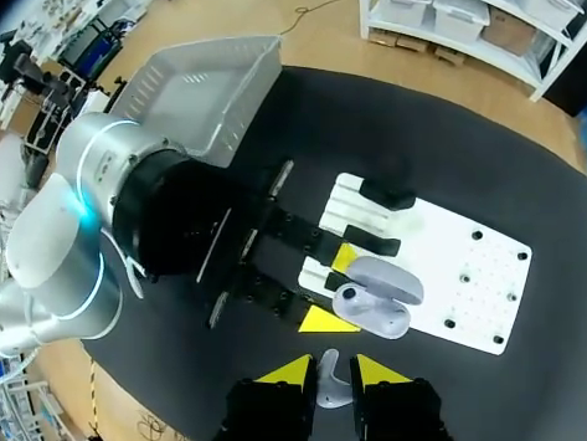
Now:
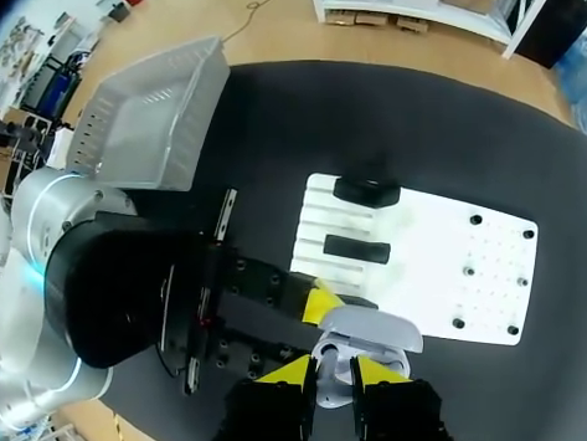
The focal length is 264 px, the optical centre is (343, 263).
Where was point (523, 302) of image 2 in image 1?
[510, 316]
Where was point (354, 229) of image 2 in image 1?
[371, 225]
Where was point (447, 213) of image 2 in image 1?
[453, 224]
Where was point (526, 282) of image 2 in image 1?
[515, 298]
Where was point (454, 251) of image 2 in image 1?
[454, 259]
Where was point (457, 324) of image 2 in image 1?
[448, 324]
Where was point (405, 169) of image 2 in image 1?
[422, 182]
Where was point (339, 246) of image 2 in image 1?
[356, 237]
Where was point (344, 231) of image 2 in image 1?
[362, 225]
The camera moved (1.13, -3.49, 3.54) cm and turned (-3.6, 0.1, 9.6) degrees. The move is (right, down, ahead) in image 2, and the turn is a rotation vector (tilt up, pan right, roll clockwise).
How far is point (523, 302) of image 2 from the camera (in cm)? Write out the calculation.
In image 1: (510, 316)
Lens distortion: too large to triangulate
Depth by eye ~ 27.2 cm
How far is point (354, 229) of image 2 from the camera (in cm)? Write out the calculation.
In image 1: (371, 225)
Lens distortion: small
Without the rotation = (371, 225) rotated by (3.6, -0.1, -9.6) degrees = (363, 204)
Disparity in y = 204 - 229 = -25 px
Pixels from centre = 204 - 263 = -59 px
Depth = (focal length * move down - pixels from centre * move ahead) / disparity = (264 * (-3.49) - (-59) * 3.54) / (-25) = (-921.36 - (-208.86)) / (-25) = -712.5 / (-25) = 28.5 cm
